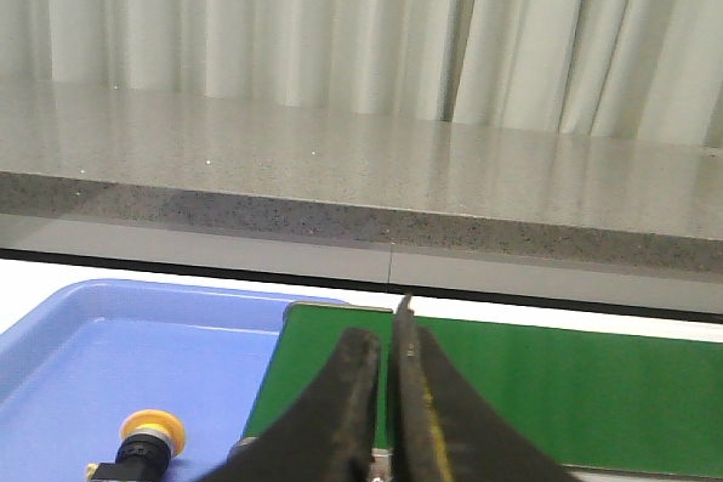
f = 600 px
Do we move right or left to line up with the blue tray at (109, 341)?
Left
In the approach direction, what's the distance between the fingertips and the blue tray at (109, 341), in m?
Approx. 0.337 m
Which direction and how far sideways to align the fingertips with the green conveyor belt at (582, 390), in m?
0.123 m right
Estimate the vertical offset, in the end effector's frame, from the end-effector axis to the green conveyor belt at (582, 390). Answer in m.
0.150 m down
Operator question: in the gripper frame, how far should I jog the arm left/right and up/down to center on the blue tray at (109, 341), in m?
0.224 m left, 0.187 m down
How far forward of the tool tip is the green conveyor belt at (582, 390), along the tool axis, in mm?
Approx. 213 mm
